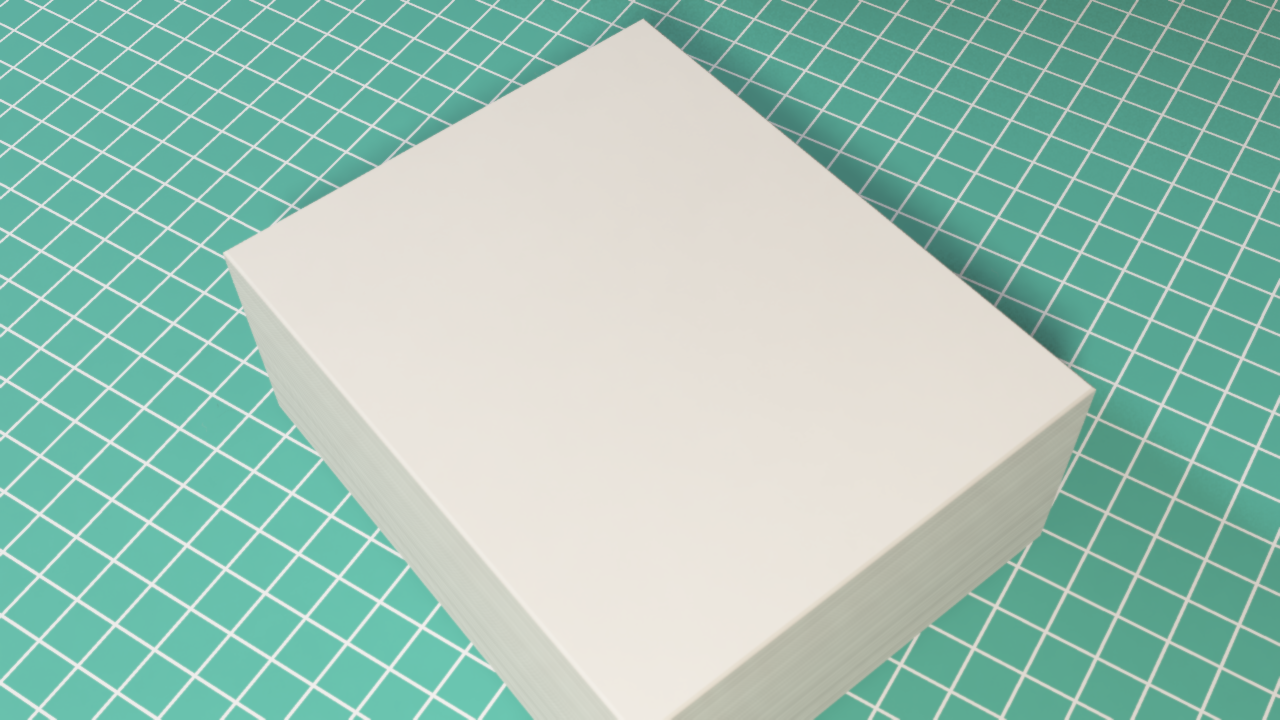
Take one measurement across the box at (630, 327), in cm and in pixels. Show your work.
Real size ≈ 17.4 cm
Endpoints: (462, 120), (894, 653)
Apparent size = √((894 − 462)² + (653 − 120)²) = 686 px
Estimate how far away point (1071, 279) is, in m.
0.448
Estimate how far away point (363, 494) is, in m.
0.393
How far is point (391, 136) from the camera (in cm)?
48.8
